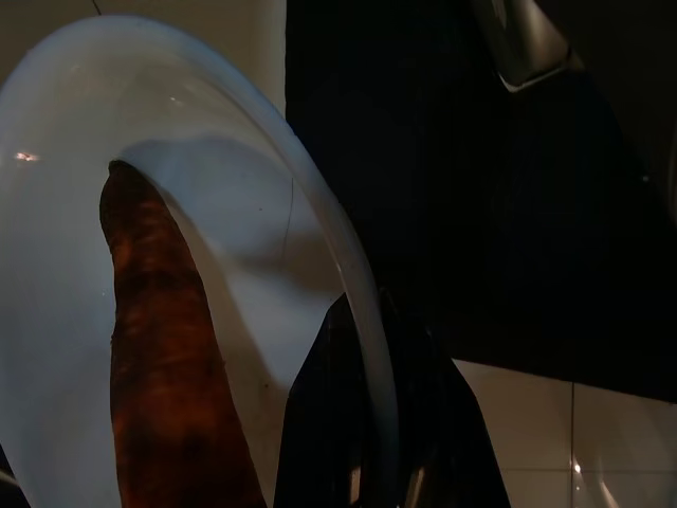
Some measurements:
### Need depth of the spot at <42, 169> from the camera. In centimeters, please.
14.7 centimeters

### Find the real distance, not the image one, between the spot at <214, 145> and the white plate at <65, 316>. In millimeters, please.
99 millimeters

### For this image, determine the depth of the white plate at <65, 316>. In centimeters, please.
16.6 centimeters

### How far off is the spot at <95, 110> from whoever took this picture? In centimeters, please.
12.8 centimeters

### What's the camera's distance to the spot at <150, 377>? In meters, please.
0.107 meters

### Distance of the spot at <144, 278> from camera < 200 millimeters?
yes

